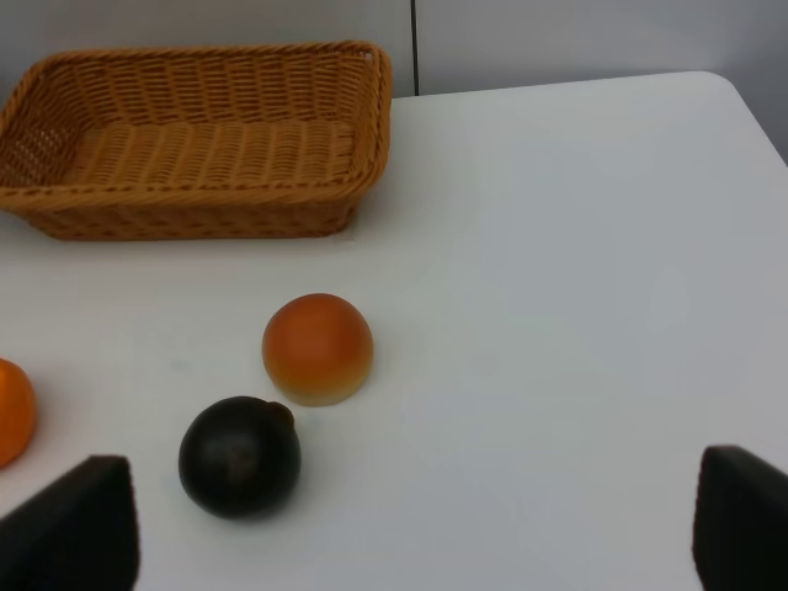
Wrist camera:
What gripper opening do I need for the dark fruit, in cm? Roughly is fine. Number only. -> 6
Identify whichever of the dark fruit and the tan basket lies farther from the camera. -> tan basket
